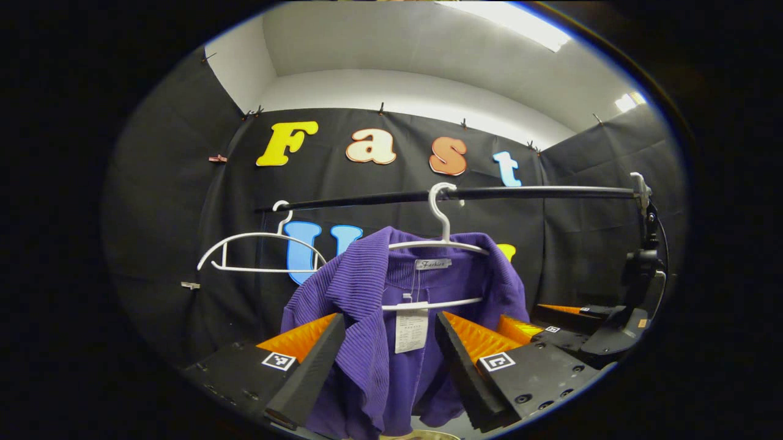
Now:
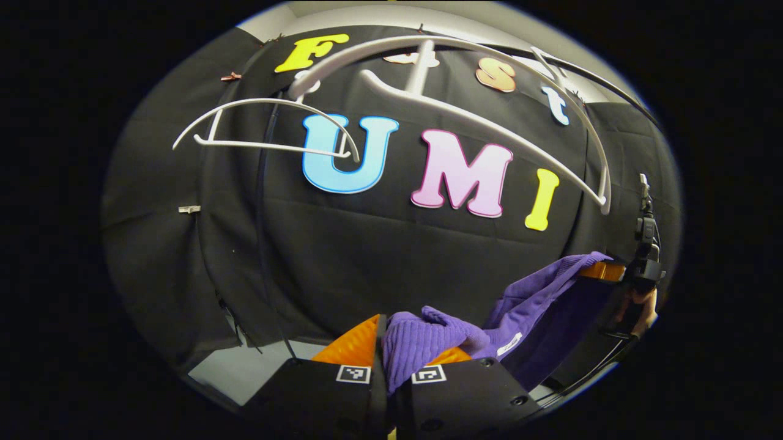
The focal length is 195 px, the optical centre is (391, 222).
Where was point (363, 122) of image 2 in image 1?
[334, 231]
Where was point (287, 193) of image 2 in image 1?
[277, 287]
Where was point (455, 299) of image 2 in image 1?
hidden
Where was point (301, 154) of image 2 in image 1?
[286, 256]
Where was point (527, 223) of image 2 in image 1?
hidden
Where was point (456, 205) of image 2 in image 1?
hidden
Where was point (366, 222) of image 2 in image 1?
hidden
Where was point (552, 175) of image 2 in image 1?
[509, 246]
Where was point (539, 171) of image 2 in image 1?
[493, 246]
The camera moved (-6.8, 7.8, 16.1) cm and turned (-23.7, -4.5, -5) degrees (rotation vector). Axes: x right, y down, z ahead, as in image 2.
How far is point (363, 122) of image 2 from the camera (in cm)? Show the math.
Same point in image 1: (334, 231)
Lens distortion: too large to triangulate
Depth by eye ≈ 54.4 cm
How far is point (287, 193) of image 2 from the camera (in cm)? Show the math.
Same point in image 1: (277, 287)
Lens distortion: too large to triangulate
Depth by eye ≈ 59.4 cm
